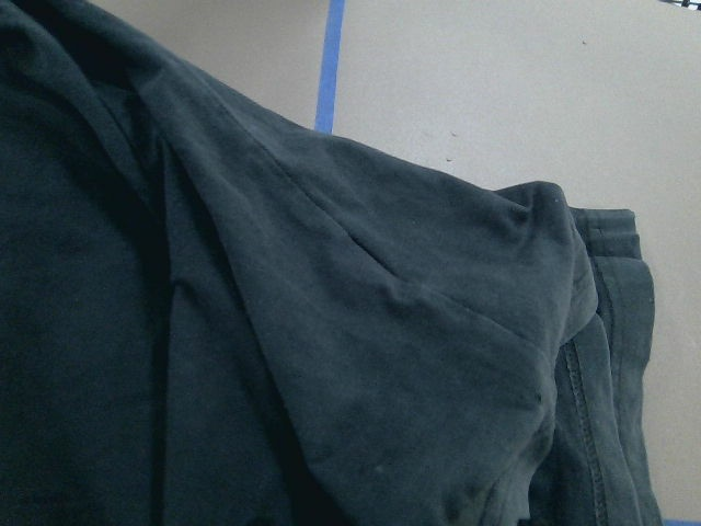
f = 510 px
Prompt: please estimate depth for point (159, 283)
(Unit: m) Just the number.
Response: 0.187

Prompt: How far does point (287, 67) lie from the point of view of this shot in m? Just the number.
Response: 0.303

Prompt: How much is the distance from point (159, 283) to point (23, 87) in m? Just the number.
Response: 0.096

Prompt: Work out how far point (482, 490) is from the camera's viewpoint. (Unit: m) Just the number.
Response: 0.156

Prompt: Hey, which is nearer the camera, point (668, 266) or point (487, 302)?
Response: point (487, 302)

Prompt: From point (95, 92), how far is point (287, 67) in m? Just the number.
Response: 0.134

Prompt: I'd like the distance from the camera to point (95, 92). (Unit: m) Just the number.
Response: 0.195

